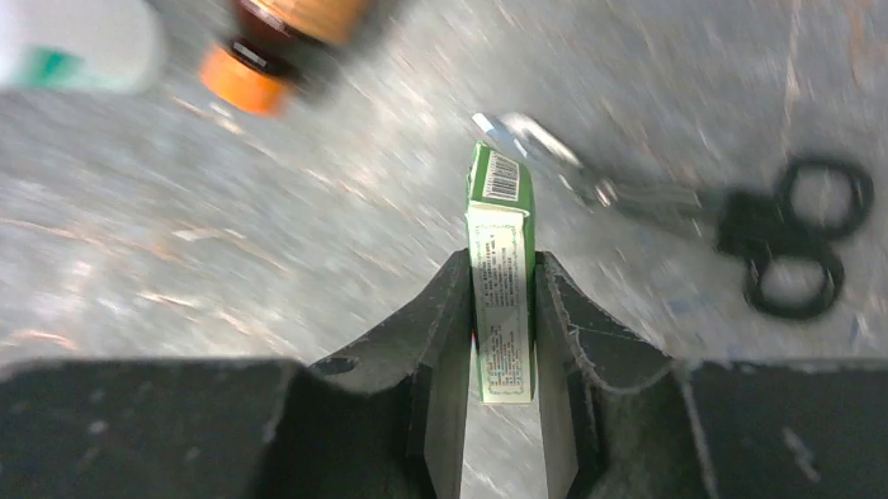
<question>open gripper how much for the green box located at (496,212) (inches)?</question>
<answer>~0.5 in</answer>
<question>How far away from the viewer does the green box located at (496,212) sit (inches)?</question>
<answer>~5.0 in</answer>
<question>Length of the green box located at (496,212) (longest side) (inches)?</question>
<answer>~2.5 in</answer>
